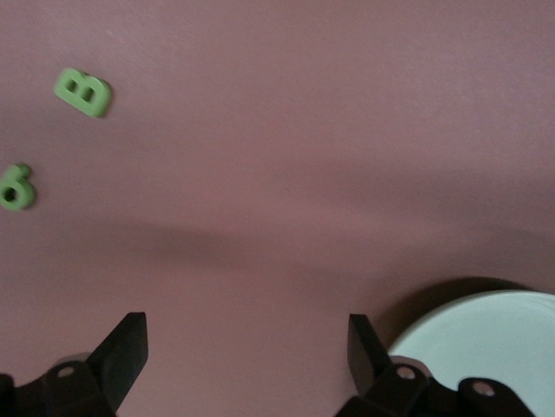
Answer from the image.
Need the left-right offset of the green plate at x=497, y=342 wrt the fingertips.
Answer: Probably 19.3cm to the right.
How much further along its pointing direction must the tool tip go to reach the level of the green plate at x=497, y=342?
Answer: 11.3cm in the pointing direction.
